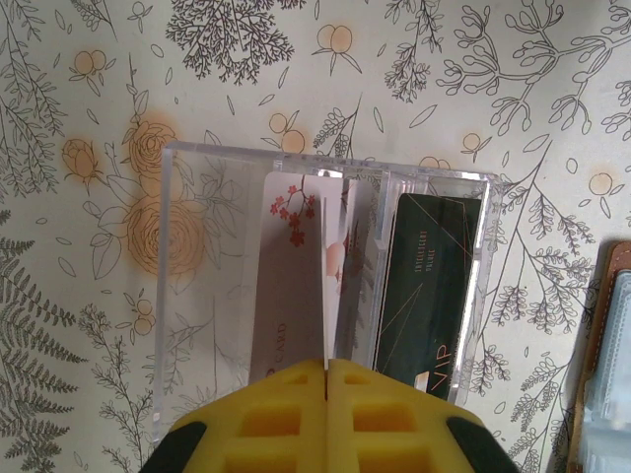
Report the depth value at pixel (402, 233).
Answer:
127 mm
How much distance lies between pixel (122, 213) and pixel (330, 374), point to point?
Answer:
151 mm
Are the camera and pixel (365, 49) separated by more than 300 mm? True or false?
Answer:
false
